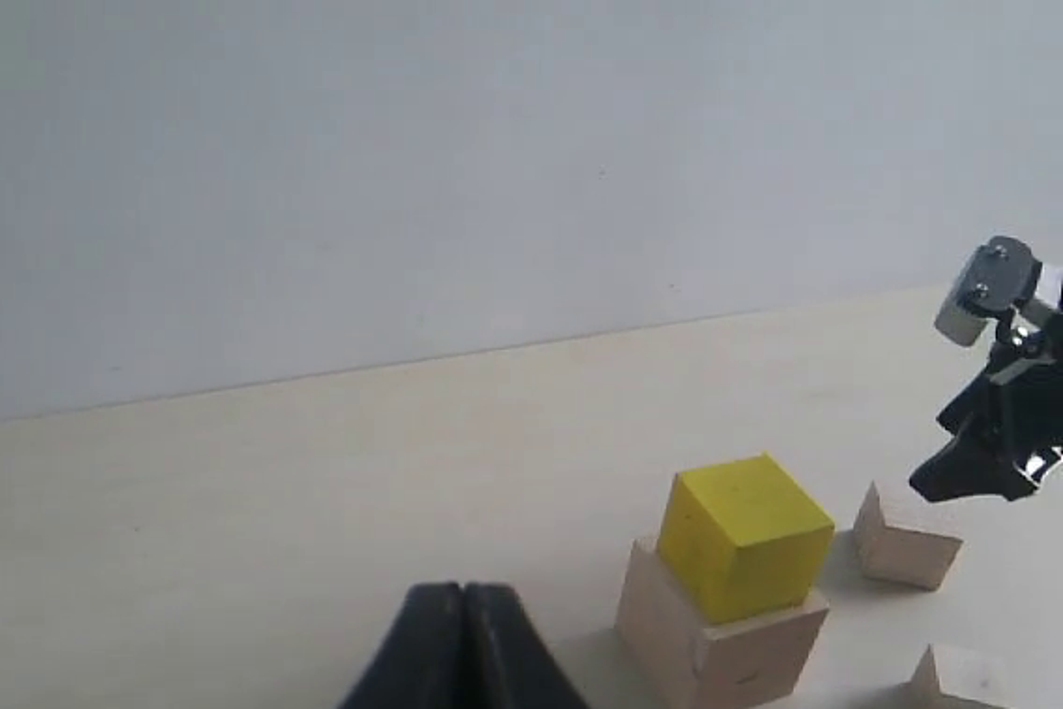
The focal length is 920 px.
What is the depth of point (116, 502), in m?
0.655
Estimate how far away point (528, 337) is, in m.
0.849
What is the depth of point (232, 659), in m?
0.553
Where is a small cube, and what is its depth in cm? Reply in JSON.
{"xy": [961, 693], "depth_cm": 51.8}
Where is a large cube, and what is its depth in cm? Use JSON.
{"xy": [712, 672], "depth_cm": 50.4}
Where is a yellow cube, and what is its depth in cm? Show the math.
Pixel: (745, 534)
Endpoints: (663, 557), (830, 517)
Size in pixels = sqrt((830 - 663)^2 + (557 - 517)^2) = 172 px
Real size ≈ 9.2 cm
Depth = focal length * real size / size in pixels = 920 * 9.2 / 172 = 49.2 cm
